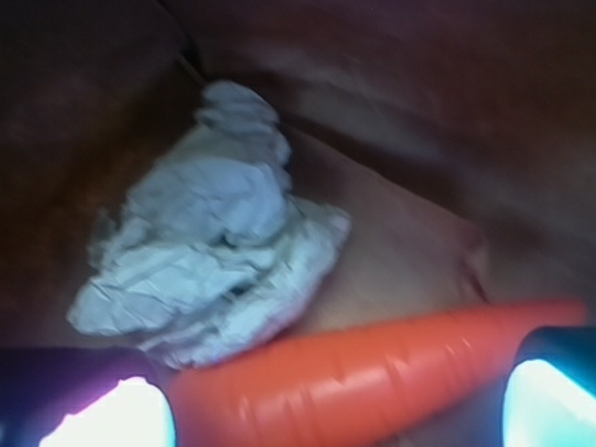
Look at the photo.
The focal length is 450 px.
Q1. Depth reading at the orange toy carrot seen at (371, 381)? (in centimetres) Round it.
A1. about 9 cm

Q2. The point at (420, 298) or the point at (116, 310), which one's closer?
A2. the point at (116, 310)

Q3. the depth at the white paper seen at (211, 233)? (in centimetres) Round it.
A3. about 10 cm

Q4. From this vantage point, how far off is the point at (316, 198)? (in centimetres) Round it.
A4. about 12 cm

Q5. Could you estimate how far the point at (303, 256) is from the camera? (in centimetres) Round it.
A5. about 10 cm

